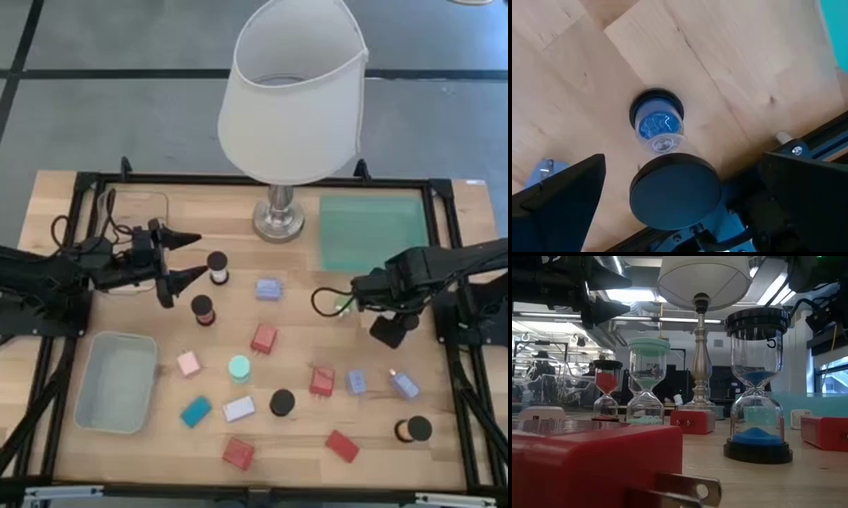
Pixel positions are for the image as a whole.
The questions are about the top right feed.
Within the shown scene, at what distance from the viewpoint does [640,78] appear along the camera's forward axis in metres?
0.180

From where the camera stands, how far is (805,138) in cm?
23.3

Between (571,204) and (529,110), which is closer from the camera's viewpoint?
(571,204)

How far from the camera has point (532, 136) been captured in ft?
0.613

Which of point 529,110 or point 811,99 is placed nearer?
point 529,110

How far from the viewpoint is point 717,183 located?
0.362 feet

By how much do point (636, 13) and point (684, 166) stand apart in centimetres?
11.7

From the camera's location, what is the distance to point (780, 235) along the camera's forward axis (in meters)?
0.181

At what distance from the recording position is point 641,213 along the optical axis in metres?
0.109

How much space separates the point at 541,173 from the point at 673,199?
0.131m

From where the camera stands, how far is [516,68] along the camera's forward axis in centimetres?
15.9

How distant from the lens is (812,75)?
0.206 meters

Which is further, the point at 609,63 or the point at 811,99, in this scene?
the point at 811,99

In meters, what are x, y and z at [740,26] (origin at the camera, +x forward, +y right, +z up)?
(0.175, 0.045, 0.076)

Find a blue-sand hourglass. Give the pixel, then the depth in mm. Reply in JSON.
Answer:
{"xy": [659, 129], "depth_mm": 166}

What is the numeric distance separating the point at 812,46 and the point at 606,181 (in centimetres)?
22.1

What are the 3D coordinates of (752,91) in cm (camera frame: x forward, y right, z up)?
(20.3, 6.3, 3.0)
